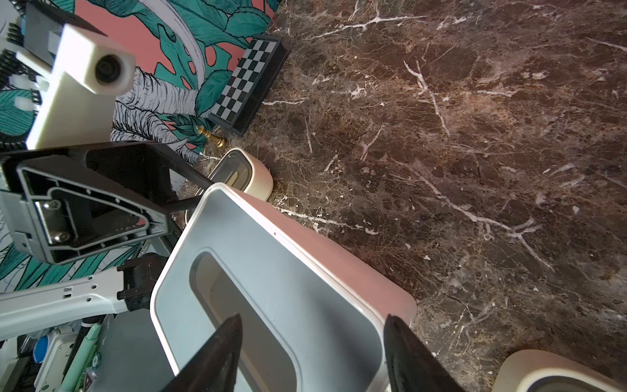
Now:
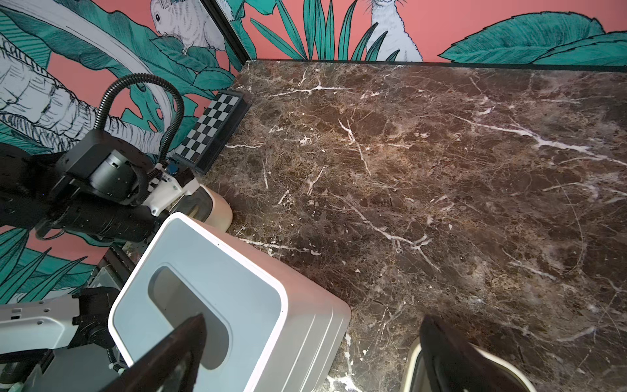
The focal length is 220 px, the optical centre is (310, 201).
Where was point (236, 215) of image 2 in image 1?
[277, 182]
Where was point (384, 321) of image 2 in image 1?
[462, 323]
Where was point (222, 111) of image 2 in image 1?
[258, 60]
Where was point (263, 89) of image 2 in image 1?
[304, 29]
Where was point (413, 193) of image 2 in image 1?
[515, 160]
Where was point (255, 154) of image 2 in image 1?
[296, 112]
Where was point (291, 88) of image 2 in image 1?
[339, 25]
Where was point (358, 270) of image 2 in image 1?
[427, 257]
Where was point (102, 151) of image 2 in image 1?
moved
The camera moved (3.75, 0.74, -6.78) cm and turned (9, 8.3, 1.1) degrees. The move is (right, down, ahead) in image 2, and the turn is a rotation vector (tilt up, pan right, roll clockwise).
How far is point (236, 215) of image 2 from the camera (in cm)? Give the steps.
Same point in image 1: (277, 182)
Lens distortion: small
Without the rotation = (277, 182) rotated by (-9, -8.3, -1.1) degrees = (243, 218)
Shift in x = 243 - 236 = 7 px, too small to triangulate
Estimated depth: about 52.6 cm
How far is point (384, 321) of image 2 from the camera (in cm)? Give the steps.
Same point in image 1: (462, 323)
Lens distortion: small, but non-square pixels can throw off triangulation
Estimated depth: about 33.8 cm
